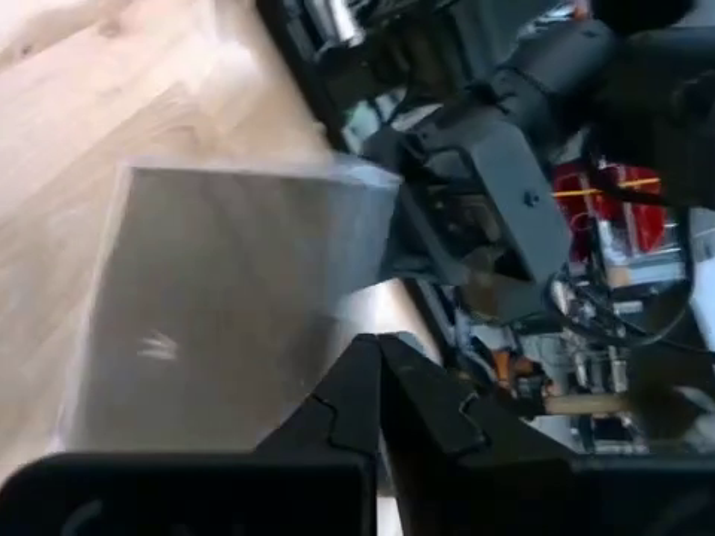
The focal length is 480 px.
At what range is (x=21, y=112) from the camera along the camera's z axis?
0.199 metres

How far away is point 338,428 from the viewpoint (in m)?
0.064

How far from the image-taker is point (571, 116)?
0.694ft

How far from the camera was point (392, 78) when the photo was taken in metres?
0.409

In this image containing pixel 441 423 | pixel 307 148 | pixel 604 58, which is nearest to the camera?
pixel 441 423

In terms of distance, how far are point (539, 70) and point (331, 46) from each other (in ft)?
0.804

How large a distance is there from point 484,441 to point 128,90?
0.260 m

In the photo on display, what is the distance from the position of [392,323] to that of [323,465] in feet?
1.456

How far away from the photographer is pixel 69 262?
20.7cm

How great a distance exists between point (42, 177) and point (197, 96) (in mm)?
120

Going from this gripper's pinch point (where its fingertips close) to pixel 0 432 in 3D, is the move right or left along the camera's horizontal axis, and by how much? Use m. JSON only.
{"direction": "left", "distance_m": 0.139}

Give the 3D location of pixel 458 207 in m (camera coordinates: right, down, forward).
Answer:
(0.036, -0.022, 0.178)

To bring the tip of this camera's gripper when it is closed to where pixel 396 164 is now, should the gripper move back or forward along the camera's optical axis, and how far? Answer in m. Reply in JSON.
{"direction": "forward", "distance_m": 0.074}

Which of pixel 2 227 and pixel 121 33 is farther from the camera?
pixel 121 33

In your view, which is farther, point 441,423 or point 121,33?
point 121,33

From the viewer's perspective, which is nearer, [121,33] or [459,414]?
[459,414]

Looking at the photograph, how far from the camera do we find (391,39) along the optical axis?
0.392m

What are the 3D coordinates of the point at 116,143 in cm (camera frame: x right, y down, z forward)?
(-12.2, -6.3, 23.8)

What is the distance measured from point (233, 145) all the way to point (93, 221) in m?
0.121

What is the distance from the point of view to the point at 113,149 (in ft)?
0.774

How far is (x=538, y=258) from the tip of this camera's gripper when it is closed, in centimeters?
8.0

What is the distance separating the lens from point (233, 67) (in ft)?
1.081

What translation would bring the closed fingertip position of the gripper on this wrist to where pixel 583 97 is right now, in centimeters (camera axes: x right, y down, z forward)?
(9.2, -9.2, 10.3)

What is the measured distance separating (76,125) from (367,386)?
0.213 m

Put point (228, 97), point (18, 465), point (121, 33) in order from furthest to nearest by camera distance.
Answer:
point (228, 97)
point (121, 33)
point (18, 465)

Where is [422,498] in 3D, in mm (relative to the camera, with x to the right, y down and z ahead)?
(10, 35, 74)

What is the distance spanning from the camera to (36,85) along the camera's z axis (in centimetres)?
20.6
